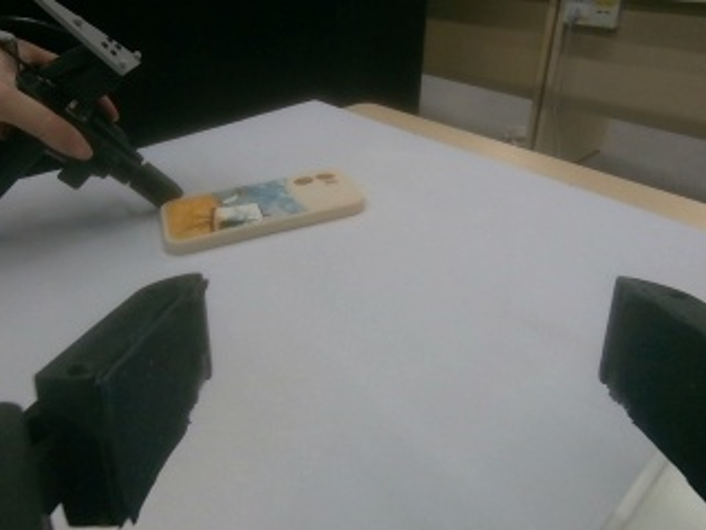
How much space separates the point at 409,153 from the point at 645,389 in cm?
46.0

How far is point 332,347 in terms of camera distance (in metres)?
0.284

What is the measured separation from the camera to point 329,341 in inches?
11.36

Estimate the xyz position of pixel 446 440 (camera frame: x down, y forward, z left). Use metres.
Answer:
(0.085, 0.230, -0.045)

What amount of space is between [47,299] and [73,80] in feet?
0.526

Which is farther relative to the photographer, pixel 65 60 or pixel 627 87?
pixel 627 87

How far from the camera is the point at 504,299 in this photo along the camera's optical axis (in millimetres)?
316

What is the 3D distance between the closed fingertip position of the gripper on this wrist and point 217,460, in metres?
0.160

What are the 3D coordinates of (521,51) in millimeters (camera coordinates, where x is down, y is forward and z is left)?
(-764, 1702, -607)

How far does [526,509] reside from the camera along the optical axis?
0.200 meters

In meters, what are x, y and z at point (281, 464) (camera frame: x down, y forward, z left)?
(0.092, 0.222, 0.033)

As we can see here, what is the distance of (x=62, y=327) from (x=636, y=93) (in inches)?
67.16

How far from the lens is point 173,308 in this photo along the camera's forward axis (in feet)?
0.259

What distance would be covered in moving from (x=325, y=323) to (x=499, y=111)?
7.901 ft

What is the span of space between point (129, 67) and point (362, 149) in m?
0.248

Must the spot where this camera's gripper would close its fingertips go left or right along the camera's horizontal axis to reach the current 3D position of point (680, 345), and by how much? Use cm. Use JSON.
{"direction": "right", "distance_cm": 4.1}

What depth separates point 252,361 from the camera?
0.908 ft

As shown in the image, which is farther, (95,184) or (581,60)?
(581,60)

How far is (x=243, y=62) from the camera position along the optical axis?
1128 mm

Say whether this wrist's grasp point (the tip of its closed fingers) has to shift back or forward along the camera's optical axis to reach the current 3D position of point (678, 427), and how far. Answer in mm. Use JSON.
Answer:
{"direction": "back", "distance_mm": 37}

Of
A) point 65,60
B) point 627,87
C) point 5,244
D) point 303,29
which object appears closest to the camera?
point 65,60

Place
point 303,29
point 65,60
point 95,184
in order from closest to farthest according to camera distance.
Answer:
1. point 65,60
2. point 95,184
3. point 303,29

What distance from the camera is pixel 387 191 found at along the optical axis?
45.2cm

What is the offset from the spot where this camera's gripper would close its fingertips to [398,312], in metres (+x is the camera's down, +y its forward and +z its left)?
(0.024, 0.196, -0.018)

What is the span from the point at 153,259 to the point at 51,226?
119 millimetres

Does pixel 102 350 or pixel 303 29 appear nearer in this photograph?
pixel 102 350

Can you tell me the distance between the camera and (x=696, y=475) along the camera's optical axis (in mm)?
73
